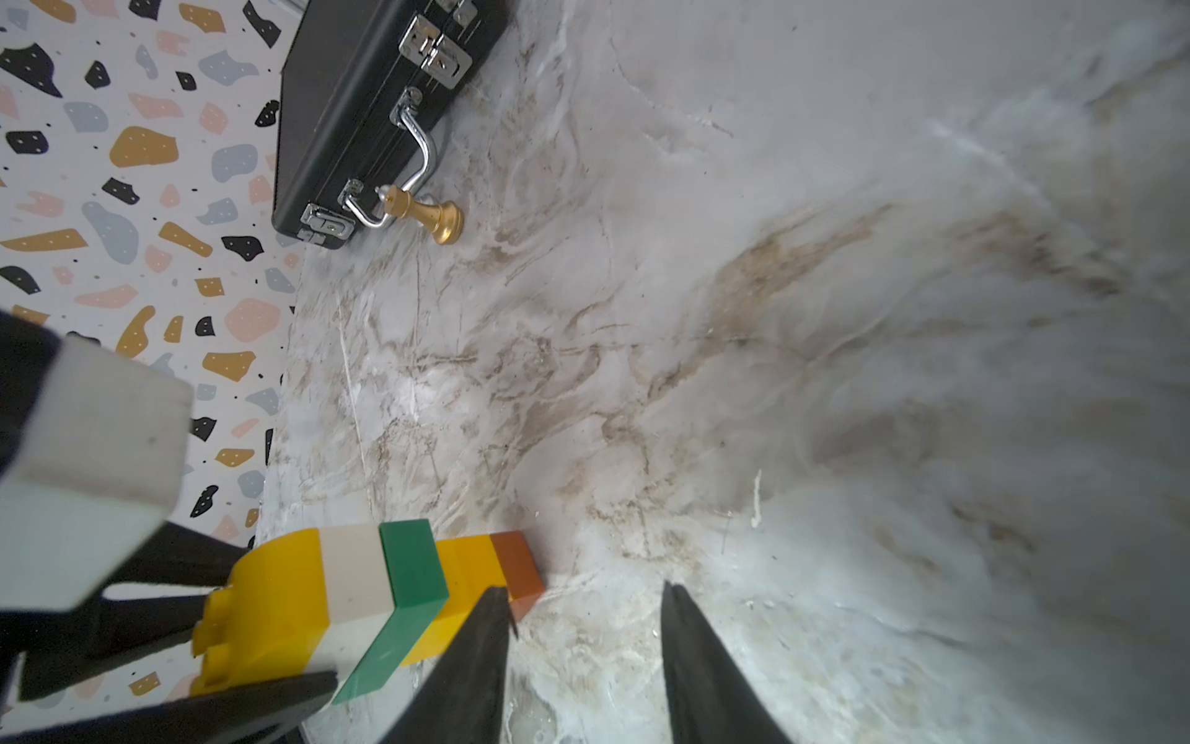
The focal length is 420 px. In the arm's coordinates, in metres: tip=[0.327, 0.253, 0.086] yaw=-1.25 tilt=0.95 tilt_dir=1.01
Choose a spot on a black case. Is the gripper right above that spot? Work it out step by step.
Black case: at (349, 70)
Going straight down, the gripper lands at: (723, 559)
Error right in the picture: about -0.220 m
Error up in the picture: about 0.281 m
Picture right, in the arm's axes = (cos(yaw), sin(yaw)) = (cos(-1.25), sin(-1.25)) = (0.315, -0.949)
Picture up, in the arm's axes = (-sin(yaw), cos(yaw)) = (0.949, 0.315)
Move = error right * picture right + error up * picture up = -0.220 * (0.315, -0.949) + 0.281 * (0.949, 0.315) = (0.197, 0.297) m
New position = tip + move = (0.327, 0.253) + (0.197, 0.297) = (0.524, 0.550) m
Length of the move = sqrt(0.197^2 + 0.297^2) = 0.356 m
Lined up (within 0.02 m)? 0.356 >= 0.02, so no
